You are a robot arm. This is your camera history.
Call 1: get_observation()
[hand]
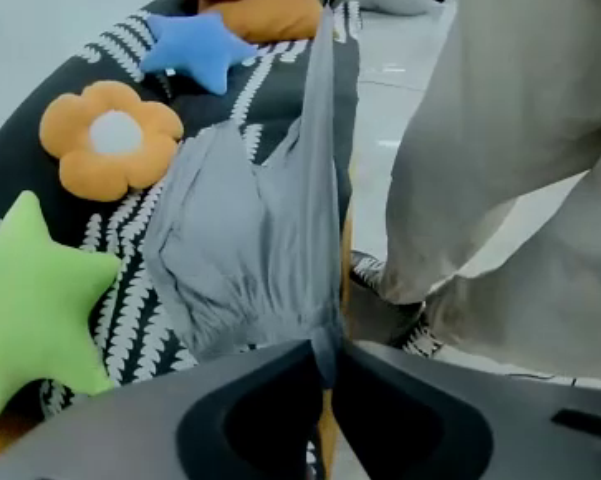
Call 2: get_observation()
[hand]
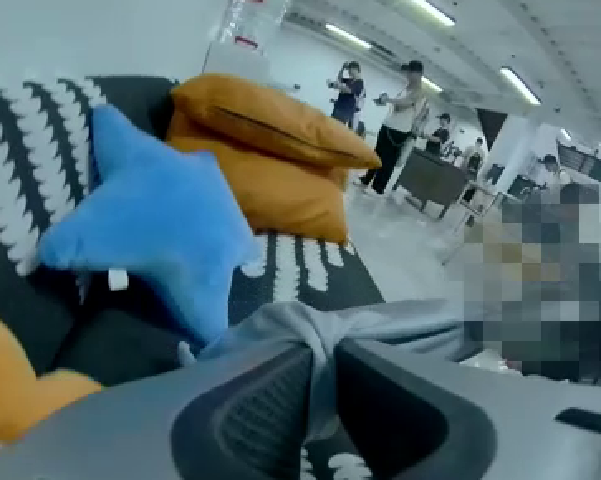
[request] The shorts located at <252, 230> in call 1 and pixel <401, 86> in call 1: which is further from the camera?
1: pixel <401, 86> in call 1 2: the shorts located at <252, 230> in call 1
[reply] 1: pixel <401, 86> in call 1
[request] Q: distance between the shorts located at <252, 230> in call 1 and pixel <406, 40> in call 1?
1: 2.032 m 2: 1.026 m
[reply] 1: 2.032 m
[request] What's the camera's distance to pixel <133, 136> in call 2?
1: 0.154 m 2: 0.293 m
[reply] 2: 0.293 m
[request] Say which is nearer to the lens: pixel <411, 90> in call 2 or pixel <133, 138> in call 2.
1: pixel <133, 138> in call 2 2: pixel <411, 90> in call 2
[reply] 1: pixel <133, 138> in call 2
